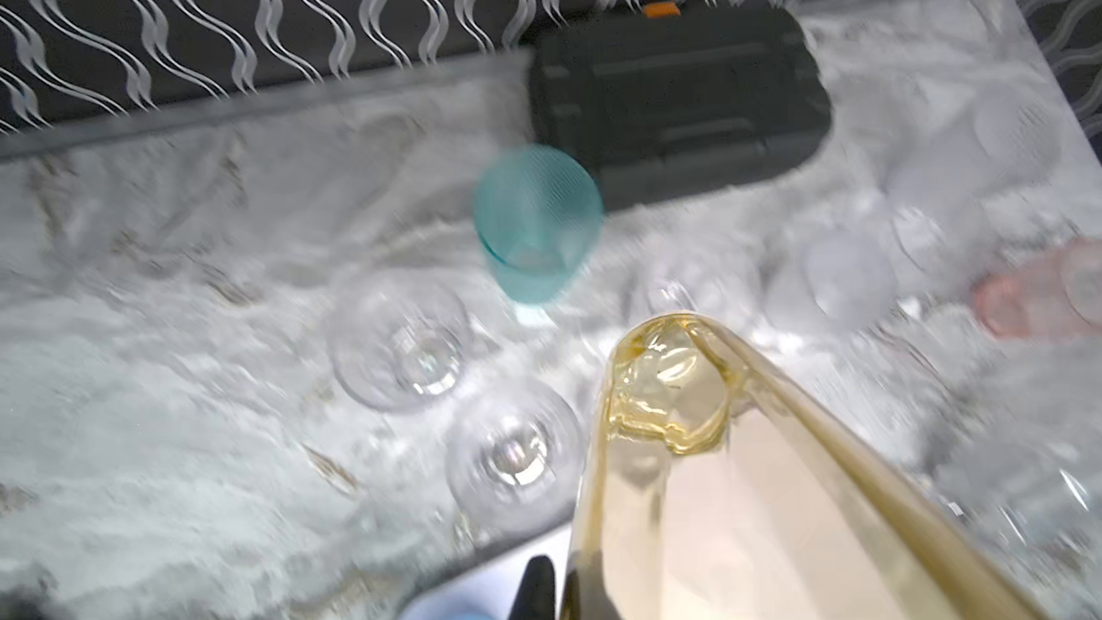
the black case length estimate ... 9.6 inches
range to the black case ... 14.0 inches
